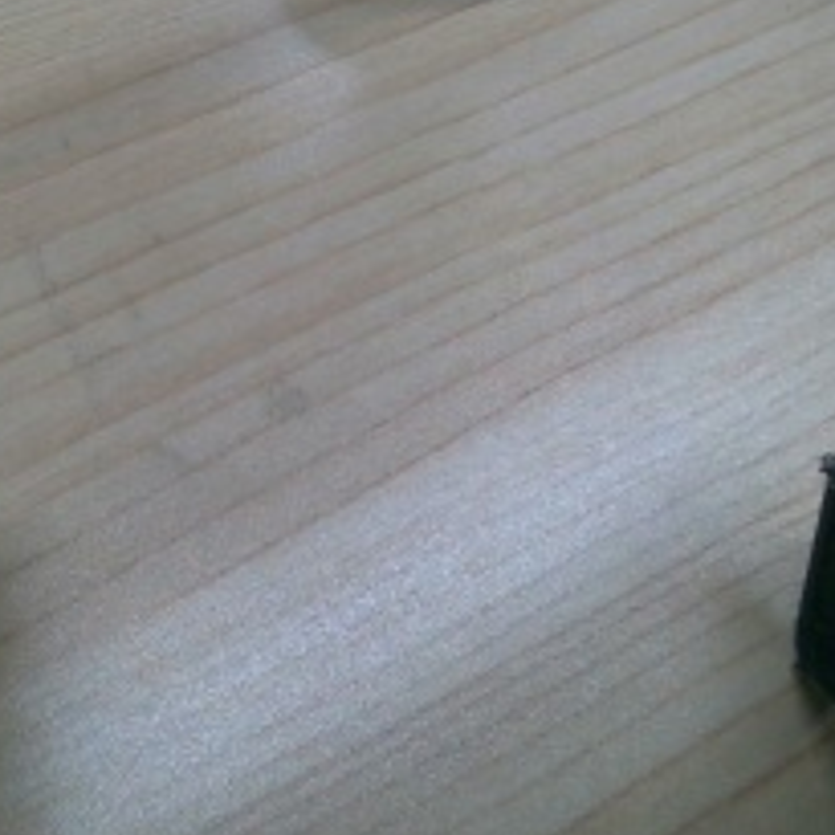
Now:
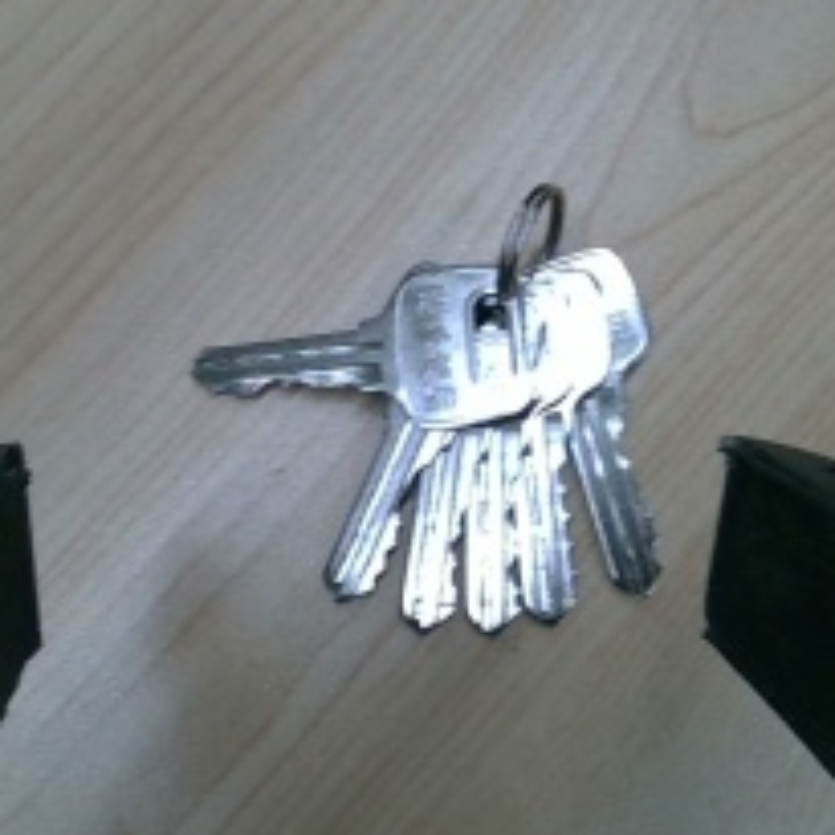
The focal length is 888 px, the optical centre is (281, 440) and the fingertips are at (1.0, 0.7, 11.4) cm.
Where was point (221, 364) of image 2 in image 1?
out of view
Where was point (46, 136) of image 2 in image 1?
[686, 120]
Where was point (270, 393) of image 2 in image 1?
out of view
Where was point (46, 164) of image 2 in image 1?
[684, 146]
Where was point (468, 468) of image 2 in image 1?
out of view
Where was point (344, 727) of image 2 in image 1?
out of view
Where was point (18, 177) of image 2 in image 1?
[647, 147]
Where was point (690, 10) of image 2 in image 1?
out of view
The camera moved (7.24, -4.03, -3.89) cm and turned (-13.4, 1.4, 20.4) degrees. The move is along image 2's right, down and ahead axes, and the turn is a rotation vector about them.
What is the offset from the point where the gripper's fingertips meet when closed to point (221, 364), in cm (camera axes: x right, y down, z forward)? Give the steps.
Same point in image 1: out of view, so can't triangulate
Depth ≈ 14.0 cm
Right of the camera = (x - centre x) * depth / focal length = (221 - 281) * 14.0 / 888 = -0.9 cm
Down from the camera = (y - centre y) * depth / focal length = (364 - 440) * 14.0 / 888 = -1.2 cm
From the fingertips = (right, down, depth) - fingertips = (-0.9, -1.2, 14.0) - (1.0, 0.7, 11.4) = (-1.9, -1.9, 2.6) cm
Between the fingers? no
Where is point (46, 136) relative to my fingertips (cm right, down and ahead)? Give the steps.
Same point in image 1: (686, 120)
Lens distortion: small
Corrected for the turn = (686, 120) rotated by (13.4, -1.4, -20.4) degrees = (522, -275)
Shift in x = 522 - 46 = 476 px
Pixels from centre = 522 - 281 = 241 px
Depth = (focal length * move right - pixels from centre * move ahead) / shift = (888 * 7.24 - 241 * (-3.89)) / 476 = (6429.12 - (-937.49)) / 476 = 7366.61 / 476 = 15.5 cm
Right of the camera = (x - centre x) * depth / focal length = (46 - 281) * 15.5 / 888 = -4.1 cm
Down from the camera = (y - centre y) * depth / focal length = (136 - 440) * 15.5 / 888 = -5.3 cm
From the fingertips = (right, down, depth) - fingertips = (-4.1, -5.3, 15.5) - (1.0, 0.7, 11.4) = (-5.1, -6.0, 4.1) cm
Between the fingers? no
